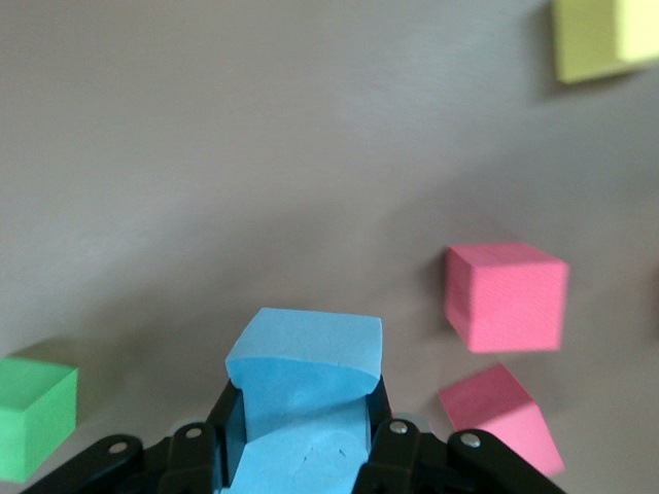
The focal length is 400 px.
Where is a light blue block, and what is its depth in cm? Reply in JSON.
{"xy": [304, 397], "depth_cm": 13.6}
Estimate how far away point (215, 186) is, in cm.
30.2
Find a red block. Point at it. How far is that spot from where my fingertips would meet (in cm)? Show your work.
Where the fingertips would meet: at (305, 393), depth ≈ 16.4 cm
Red block: at (506, 297), depth ≈ 26.1 cm
Forward = object depth - fingertip depth = 26.1 - 16.4 = 9.7 cm
Right of the fingertips ≈ 12.5 cm
Down from the fingertips ≈ -2.7 cm
Straight-line distance = √(forward² + right² + down²) = √(9.7² + 12.5² + (-2.7)²) = 16.1 cm
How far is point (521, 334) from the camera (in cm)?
26.7
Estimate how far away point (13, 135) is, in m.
0.295
